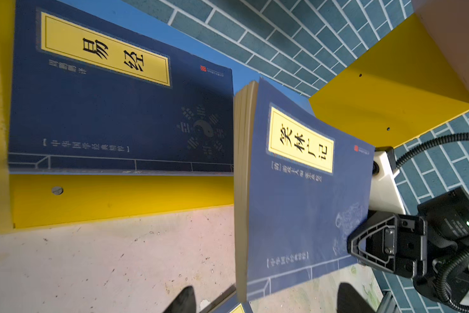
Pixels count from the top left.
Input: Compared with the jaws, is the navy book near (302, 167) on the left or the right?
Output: right
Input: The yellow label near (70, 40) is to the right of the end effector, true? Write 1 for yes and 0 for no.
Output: 0
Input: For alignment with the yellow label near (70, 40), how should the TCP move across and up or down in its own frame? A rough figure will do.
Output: left: 0.15 metres; up: 0.10 metres
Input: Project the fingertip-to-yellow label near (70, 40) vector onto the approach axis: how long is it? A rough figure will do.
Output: ~0.13 metres
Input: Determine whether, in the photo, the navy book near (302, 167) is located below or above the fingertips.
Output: above
